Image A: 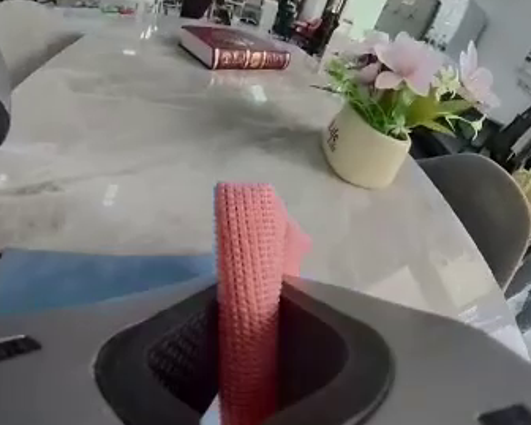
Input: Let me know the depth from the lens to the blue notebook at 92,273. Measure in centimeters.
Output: 14.1 centimetres.
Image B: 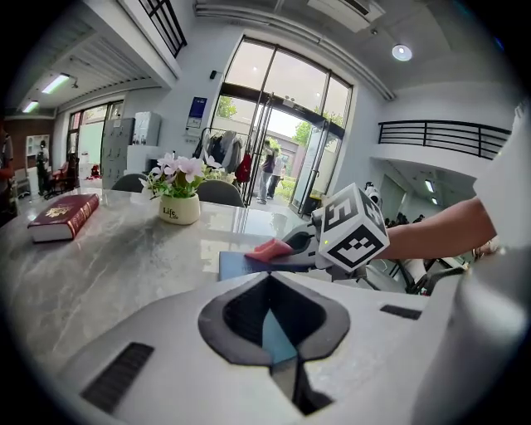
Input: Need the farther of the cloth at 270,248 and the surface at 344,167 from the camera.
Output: The surface at 344,167.
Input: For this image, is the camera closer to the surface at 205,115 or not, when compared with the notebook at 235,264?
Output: No.
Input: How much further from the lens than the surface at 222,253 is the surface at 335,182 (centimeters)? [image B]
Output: 301.7 centimetres.
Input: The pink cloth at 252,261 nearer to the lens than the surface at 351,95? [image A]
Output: Yes.
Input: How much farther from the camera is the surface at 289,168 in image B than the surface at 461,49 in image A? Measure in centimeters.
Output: 153.5 centimetres.
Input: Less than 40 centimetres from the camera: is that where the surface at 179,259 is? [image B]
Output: Yes.
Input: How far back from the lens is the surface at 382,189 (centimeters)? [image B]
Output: 366.2 centimetres.
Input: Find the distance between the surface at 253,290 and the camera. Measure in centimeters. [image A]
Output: 6.2 centimetres.
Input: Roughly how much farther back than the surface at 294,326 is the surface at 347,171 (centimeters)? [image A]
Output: 23.0 centimetres.
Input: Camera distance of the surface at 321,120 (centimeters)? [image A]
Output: 40.1 centimetres.
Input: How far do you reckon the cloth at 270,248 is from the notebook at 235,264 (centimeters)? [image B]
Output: 8.0 centimetres.
